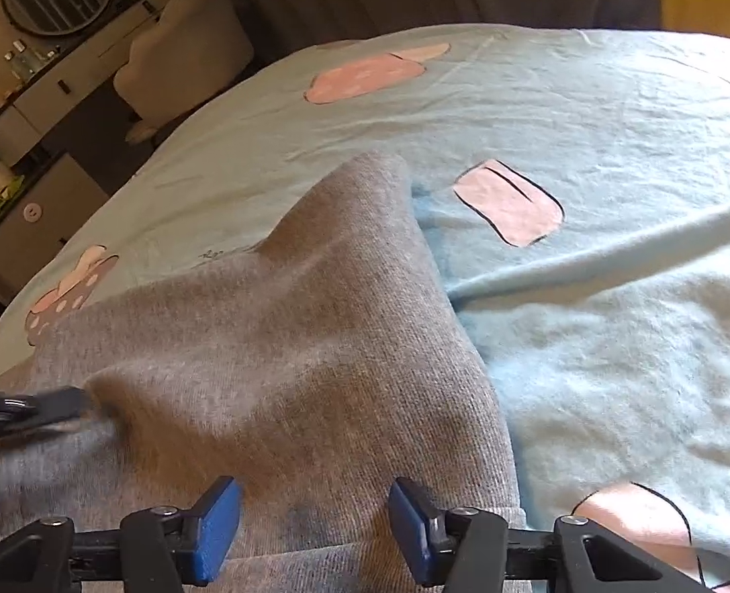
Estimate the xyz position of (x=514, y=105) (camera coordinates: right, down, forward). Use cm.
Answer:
(11.0, -14.1, 33.8)

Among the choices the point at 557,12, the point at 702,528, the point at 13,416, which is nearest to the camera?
the point at 702,528

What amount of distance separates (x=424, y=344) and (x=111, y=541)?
11.9 centimetres

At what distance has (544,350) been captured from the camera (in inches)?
7.79

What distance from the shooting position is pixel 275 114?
0.52 metres

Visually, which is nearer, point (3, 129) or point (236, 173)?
point (236, 173)

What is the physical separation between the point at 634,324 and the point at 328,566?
150mm

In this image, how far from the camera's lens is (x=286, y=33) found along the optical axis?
1534mm

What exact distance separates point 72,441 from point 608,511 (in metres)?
0.23

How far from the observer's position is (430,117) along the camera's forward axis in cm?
37.2

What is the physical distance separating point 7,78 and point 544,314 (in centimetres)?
192.7

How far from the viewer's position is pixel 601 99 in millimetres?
300

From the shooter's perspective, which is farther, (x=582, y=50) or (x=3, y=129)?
(x=3, y=129)

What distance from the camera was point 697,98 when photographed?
0.26m

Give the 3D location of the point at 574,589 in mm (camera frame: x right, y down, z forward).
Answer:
(33, 43, 62)

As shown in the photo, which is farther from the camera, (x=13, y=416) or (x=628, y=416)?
(x=13, y=416)

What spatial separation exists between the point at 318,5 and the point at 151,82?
1.803 ft

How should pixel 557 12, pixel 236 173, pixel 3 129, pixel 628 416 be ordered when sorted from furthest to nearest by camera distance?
pixel 3 129 > pixel 557 12 > pixel 236 173 > pixel 628 416

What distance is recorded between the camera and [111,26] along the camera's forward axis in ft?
4.27

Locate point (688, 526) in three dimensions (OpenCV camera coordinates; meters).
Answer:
(0.111, 0.071, 0.129)

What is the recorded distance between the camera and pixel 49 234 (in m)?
1.30

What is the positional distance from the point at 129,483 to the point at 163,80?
4.555 feet

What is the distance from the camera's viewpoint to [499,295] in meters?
0.23
